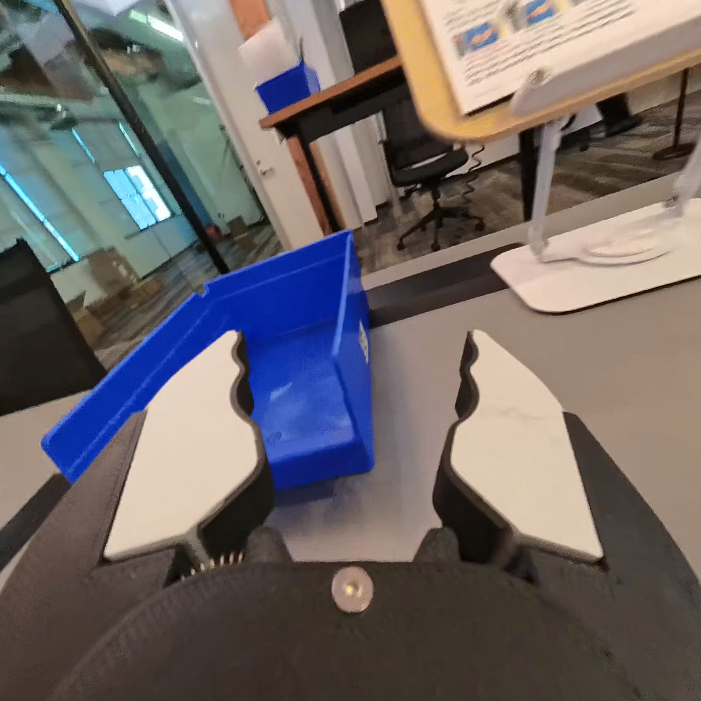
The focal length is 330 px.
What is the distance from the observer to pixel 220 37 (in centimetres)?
308.8

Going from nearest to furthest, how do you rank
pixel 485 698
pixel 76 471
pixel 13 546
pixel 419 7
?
pixel 485 698
pixel 76 471
pixel 419 7
pixel 13 546

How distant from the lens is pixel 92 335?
4.01 metres

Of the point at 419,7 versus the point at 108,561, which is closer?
the point at 108,561

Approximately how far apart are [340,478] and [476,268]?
1.062 ft

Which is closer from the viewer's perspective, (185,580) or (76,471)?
(185,580)

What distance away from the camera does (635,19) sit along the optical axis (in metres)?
0.24

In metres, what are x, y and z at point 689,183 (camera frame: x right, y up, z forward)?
(0.333, 0.163, 0.325)

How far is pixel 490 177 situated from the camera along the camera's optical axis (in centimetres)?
377.1

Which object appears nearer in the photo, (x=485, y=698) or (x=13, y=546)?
(x=485, y=698)

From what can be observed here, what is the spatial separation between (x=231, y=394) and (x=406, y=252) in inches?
110.83

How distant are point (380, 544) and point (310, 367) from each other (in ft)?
0.72

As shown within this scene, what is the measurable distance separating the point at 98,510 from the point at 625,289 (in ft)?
1.23

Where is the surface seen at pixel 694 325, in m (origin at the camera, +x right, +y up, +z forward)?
(0.249, 0.018, 0.237)

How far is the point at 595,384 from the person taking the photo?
0.23 metres

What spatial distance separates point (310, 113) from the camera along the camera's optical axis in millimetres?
1356

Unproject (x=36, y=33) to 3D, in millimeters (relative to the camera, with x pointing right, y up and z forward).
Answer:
(-2737, 2761, 3029)

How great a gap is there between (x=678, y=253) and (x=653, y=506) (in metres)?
0.27

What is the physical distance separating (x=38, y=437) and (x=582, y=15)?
0.89 metres

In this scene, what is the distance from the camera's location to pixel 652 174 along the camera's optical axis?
227.4 centimetres

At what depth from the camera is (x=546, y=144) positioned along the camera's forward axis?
11.31 inches

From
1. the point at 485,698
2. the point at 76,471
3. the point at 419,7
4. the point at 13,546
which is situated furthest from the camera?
the point at 13,546

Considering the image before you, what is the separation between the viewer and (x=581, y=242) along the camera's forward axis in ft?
1.22
